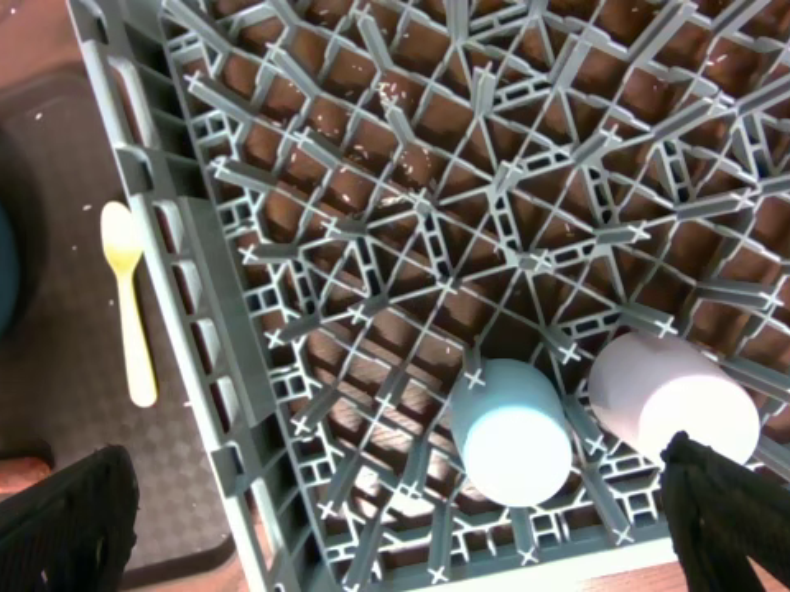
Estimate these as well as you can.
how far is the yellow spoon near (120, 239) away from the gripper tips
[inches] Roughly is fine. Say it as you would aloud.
Fifteen inches
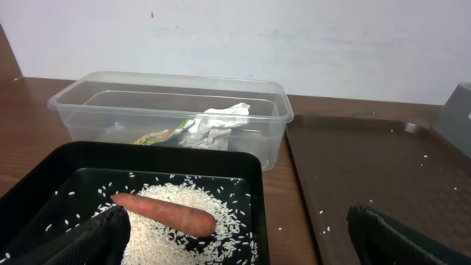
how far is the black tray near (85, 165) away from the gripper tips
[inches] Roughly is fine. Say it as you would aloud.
Thirteen inches
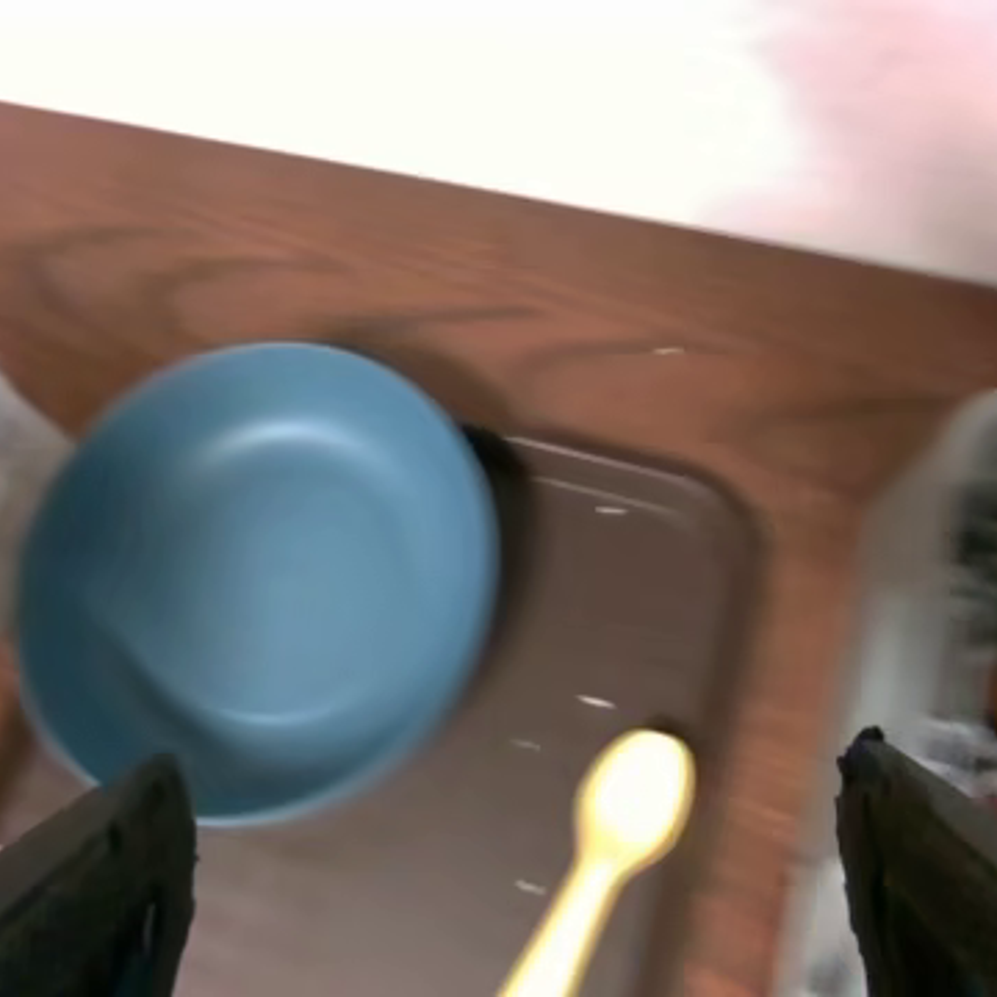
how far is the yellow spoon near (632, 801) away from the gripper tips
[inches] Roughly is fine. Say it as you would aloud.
Eleven inches
